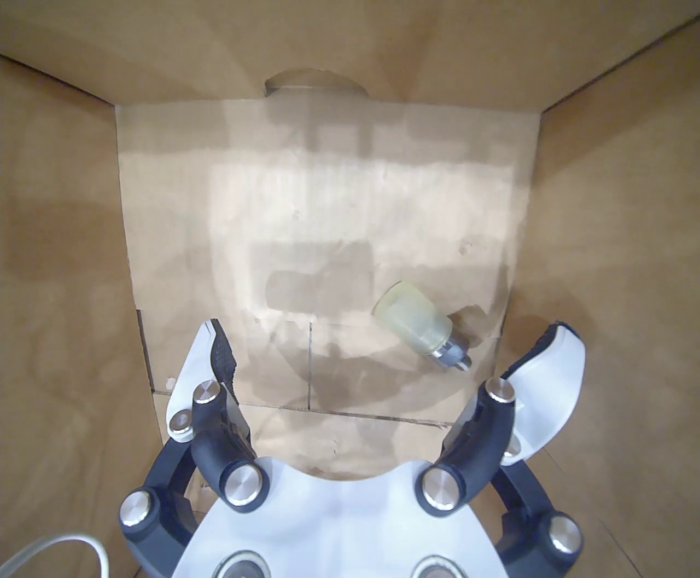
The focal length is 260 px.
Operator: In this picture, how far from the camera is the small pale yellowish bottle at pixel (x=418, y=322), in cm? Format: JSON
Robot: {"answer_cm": 14.3}
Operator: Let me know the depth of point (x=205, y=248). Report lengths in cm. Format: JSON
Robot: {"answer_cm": 15.0}
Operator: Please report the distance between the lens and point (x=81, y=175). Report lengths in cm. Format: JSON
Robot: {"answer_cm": 12.4}
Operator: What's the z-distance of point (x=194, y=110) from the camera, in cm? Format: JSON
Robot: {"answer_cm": 13.1}
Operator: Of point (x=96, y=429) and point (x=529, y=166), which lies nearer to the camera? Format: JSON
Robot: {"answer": "point (x=529, y=166)"}
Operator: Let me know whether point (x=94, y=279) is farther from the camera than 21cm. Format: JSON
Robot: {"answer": false}
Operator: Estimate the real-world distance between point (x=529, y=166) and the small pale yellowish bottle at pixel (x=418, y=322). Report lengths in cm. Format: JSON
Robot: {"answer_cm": 9.5}
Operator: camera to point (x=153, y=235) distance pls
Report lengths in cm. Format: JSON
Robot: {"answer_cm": 15.0}
